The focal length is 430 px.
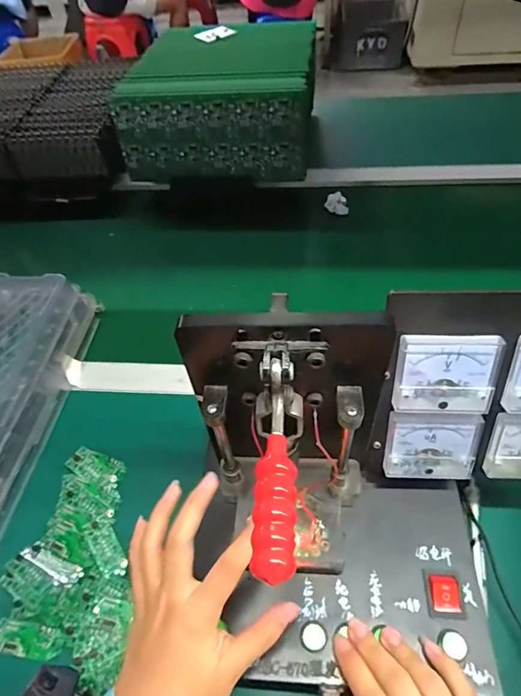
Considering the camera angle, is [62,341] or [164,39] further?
[164,39]

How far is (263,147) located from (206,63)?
0.191 m

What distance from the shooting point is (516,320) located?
0.288 m

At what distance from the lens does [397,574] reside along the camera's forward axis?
1.064ft

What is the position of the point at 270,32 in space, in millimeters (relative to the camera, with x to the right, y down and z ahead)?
(18, -580, 800)

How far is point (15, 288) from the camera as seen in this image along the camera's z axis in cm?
55.2

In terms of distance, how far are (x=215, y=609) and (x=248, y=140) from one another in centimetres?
64.2

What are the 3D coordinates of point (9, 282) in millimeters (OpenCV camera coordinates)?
(-317, -83, 549)

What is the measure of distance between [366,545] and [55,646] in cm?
26.7

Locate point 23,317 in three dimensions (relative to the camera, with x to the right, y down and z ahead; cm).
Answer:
(-28.8, -3.8, 52.8)

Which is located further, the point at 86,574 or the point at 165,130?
the point at 165,130

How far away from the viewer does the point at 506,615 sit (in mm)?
343

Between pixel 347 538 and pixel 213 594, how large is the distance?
0.119 metres

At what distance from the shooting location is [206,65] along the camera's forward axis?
0.727m

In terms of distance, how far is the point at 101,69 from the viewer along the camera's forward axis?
0.905 meters

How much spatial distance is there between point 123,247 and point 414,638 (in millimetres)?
668

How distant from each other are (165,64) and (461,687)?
0.882 meters

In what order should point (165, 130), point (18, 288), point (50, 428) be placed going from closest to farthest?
point (50, 428) → point (18, 288) → point (165, 130)

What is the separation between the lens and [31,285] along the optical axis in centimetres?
55.0

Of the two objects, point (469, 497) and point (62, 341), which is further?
point (62, 341)

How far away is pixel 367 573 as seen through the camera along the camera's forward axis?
0.326m

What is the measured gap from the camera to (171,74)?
711mm

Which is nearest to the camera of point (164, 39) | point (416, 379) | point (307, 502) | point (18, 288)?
point (416, 379)
